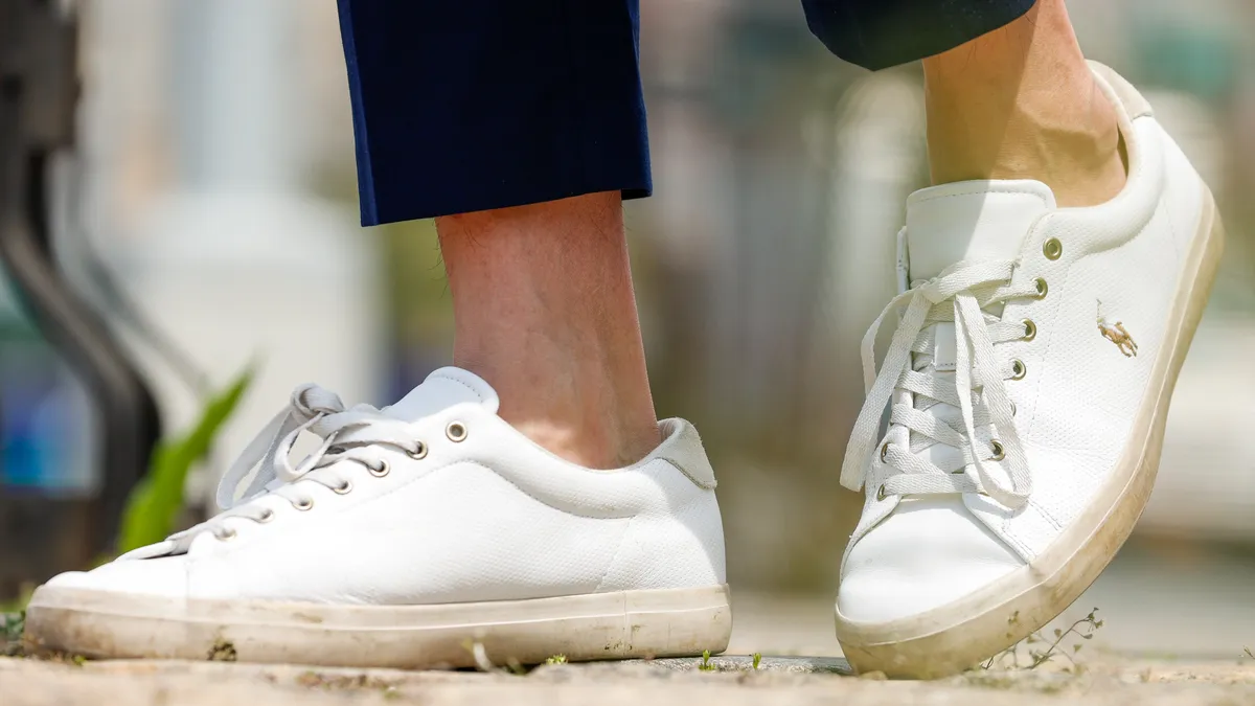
> How much jaw opening does the white canvas sneaker at (418, 549) require?
114 mm
> What is the real-world size of the white canvas sneaker at (418, 549) at its longest?
294 mm
> Tell me the actual length of the white rubber sole at (383, 625).
291 mm
